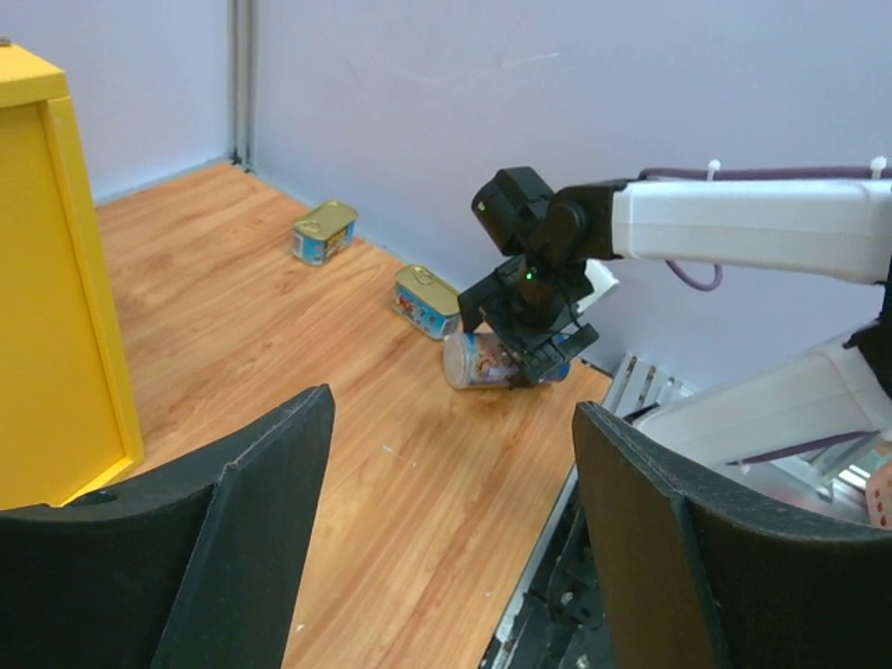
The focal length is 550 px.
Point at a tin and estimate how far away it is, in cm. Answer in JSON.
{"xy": [324, 233], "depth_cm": 73.7}
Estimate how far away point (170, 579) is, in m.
0.07
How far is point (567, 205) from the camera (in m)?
0.43
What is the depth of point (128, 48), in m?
0.69
